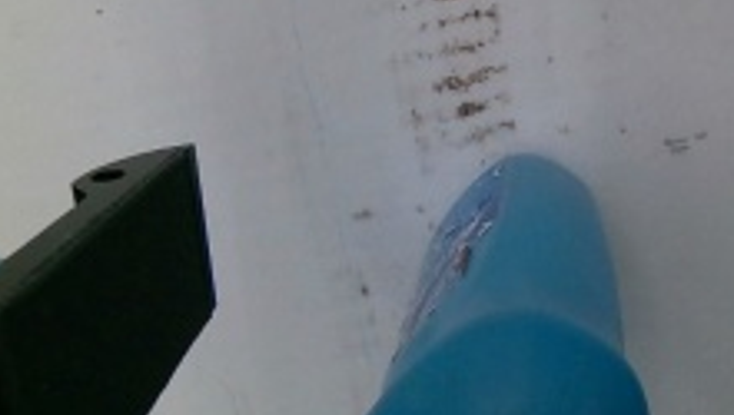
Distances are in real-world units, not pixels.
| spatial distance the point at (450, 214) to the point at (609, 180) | 6.3cm |
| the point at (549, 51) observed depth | 26.2cm |
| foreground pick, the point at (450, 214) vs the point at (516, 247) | the point at (516, 247) |
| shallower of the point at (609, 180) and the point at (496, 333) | the point at (496, 333) |
